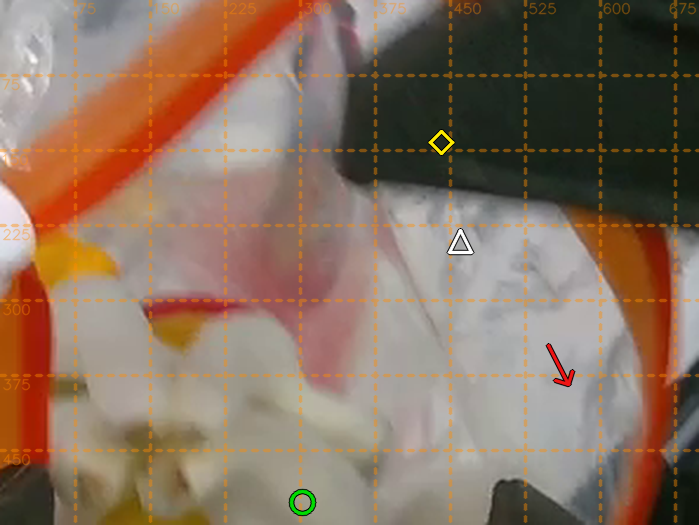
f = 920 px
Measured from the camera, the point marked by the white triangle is 510 millimeters away.
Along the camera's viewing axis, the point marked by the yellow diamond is 114 millimeters out.
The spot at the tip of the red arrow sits 533 millimeters from the camera.
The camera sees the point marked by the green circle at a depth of 196 millimeters.
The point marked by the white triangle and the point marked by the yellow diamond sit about 400 millimeters from each other.
